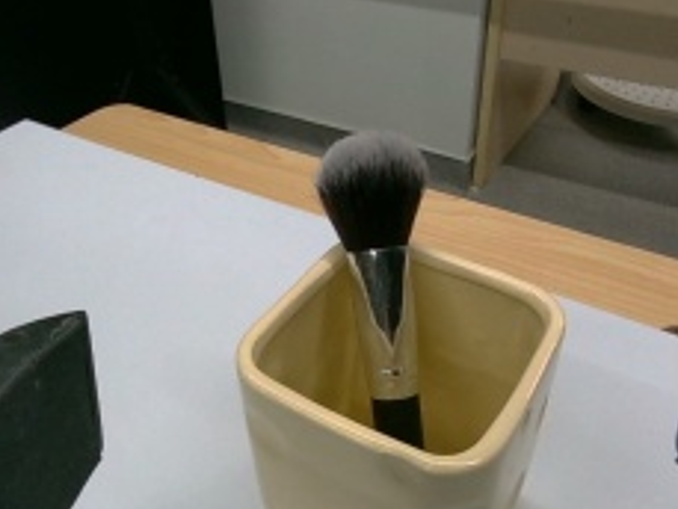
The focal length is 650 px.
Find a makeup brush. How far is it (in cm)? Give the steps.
Location: (371, 173)
Endpoints: (371, 134), (371, 395)
Apparent size = 395 − 134 = 261 px
True size ≈ 8.6 cm
Depth = focal length × true size ÷ apparent size = 650 × 8.6 ÷ 261 = 21.4 cm
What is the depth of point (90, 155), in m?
0.514
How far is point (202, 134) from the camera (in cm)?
57.7
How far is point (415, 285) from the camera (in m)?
0.227
